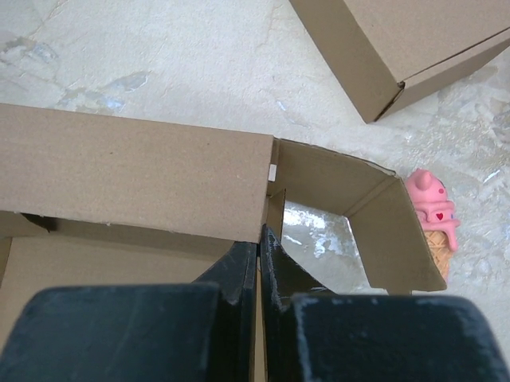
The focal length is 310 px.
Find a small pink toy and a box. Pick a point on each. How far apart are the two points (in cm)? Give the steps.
Small pink toy: at (434, 208), depth ≈ 18.2 cm
Box: at (392, 52), depth ≈ 18.4 cm
Gap across the image ≈ 9.6 cm
Depth gap = 18.4 - 18.2 = 0.2 cm
Distance = √(gap across the image² + depth gap²) = √(9.6² + 0.2²) = 9.6 cm
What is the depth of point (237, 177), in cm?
12.7
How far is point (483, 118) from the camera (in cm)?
22.9
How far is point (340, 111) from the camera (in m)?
0.232
